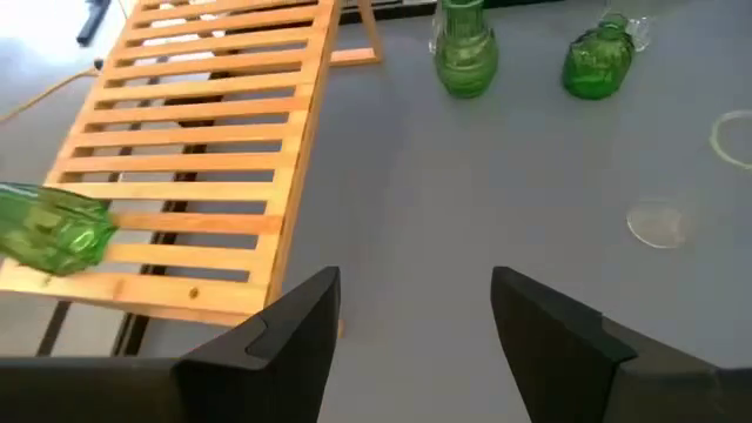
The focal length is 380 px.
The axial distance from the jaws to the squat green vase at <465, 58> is 35.8cm.
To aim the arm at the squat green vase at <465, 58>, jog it 8.4cm to the right and 7.6cm up.
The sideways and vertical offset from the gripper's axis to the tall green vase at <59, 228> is 24.7cm to the left and 4.8cm down.
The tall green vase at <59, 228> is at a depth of 27.8cm.
